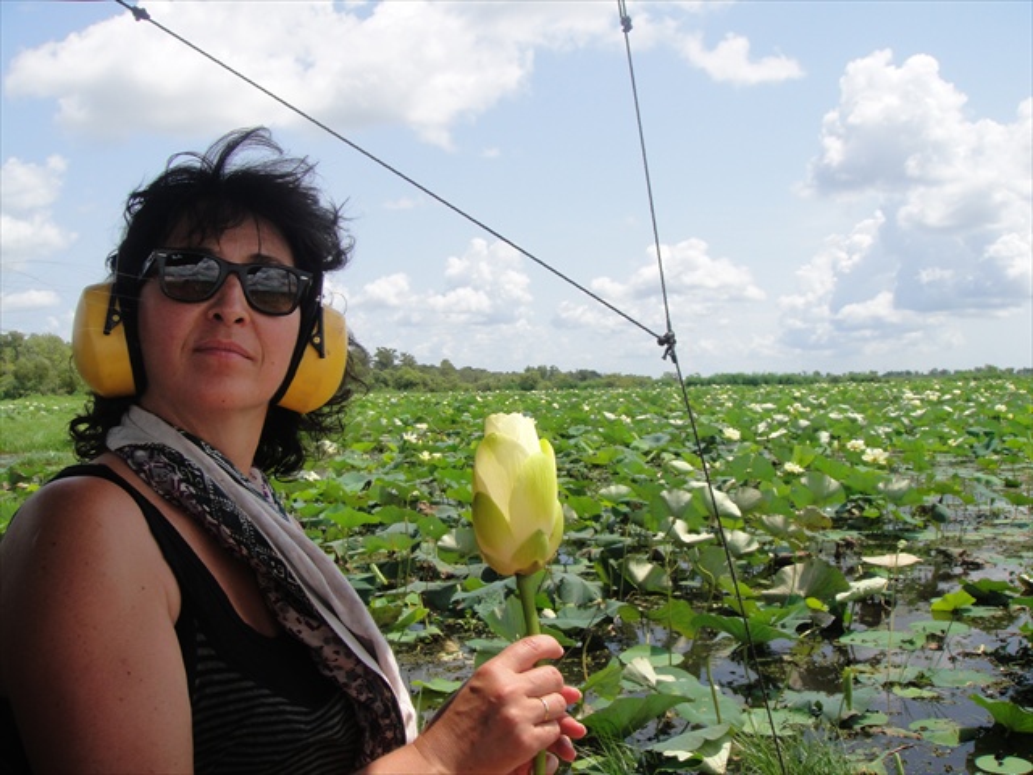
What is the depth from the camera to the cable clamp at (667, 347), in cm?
117.9
